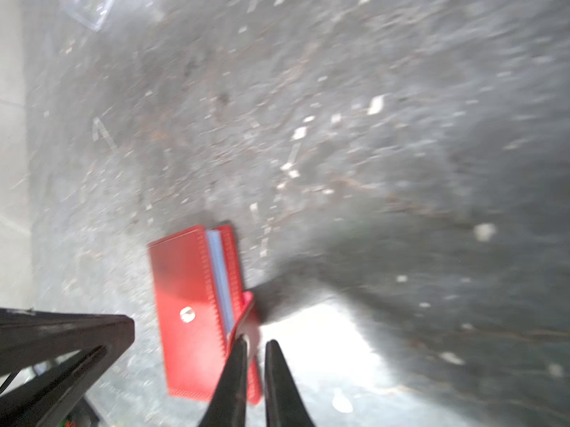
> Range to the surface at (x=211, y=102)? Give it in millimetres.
162 millimeters
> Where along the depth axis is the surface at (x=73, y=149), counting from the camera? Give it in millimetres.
298 millimeters
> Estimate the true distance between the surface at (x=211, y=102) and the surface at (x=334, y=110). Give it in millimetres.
89 millimeters
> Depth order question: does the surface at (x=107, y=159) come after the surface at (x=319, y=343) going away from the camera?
yes
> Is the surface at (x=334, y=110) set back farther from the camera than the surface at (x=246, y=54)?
no
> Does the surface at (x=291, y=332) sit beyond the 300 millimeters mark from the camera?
no
